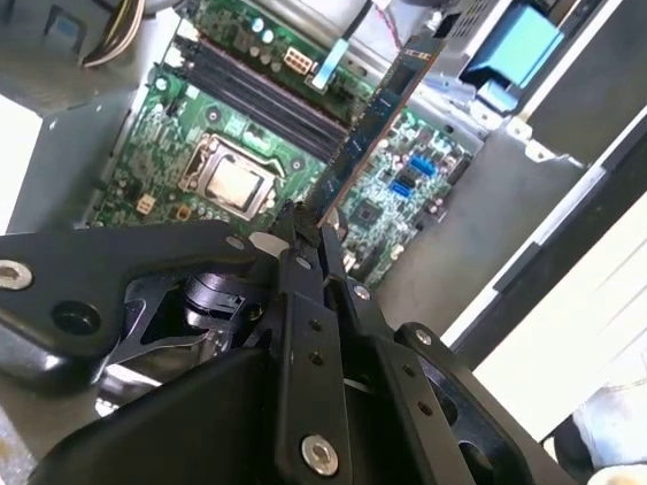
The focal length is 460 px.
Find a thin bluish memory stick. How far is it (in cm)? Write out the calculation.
Position in the image: (376, 121)
Opposite edges: (311, 210), (430, 37)
Apparent size = √((430 − 311)² + (210 − 37)²) = 210 px
Real size ≈ 6.8 cm
Depth = focal length × real size / apparent size = 460 × 6.8 / 210 = 14.9 cm
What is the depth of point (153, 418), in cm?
6.3
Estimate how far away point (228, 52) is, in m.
0.317
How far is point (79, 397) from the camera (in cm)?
6.7
